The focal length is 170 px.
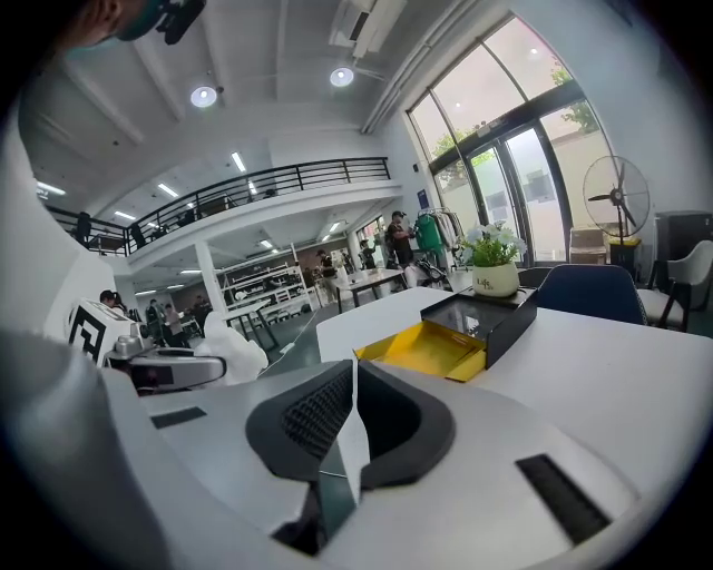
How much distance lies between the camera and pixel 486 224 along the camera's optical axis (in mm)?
2804

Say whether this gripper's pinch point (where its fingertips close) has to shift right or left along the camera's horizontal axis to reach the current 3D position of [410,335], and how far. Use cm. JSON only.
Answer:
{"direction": "right", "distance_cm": 14.4}

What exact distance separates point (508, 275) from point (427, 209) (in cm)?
342.7

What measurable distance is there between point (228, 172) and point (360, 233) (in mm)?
4933

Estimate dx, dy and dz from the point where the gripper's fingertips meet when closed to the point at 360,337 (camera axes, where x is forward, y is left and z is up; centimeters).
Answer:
(43.6, -1.7, -14.2)

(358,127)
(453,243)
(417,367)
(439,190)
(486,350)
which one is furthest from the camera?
(358,127)

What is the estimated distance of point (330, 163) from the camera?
13.060 feet

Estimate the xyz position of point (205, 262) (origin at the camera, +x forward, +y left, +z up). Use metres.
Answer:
(3.049, 3.440, 0.389)

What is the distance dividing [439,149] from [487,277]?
14.311 feet

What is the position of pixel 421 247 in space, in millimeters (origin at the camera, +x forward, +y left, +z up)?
(3267, -1307, 644)

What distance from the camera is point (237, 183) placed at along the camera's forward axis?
3390mm

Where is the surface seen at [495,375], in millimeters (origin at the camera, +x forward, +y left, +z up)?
(225, -245, -171)

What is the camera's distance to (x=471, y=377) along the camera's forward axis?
9.62 inches

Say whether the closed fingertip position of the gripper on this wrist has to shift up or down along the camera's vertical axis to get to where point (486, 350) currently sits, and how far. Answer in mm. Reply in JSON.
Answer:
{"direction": "down", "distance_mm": 71}

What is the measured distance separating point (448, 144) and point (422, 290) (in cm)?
397.5

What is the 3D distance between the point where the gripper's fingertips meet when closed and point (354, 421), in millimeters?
228

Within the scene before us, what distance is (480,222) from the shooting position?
9.438ft

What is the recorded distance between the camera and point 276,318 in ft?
12.723

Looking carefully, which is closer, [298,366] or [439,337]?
[439,337]

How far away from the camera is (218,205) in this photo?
3.193 metres

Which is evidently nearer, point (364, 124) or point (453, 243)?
point (453, 243)

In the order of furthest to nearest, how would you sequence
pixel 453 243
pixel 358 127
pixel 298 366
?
1. pixel 358 127
2. pixel 453 243
3. pixel 298 366

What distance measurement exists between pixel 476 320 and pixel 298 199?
4028 mm

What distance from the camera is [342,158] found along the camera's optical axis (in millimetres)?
4041

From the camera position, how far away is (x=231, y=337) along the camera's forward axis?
156 millimetres

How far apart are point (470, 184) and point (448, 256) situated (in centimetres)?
170.6

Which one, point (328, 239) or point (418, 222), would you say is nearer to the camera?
point (418, 222)
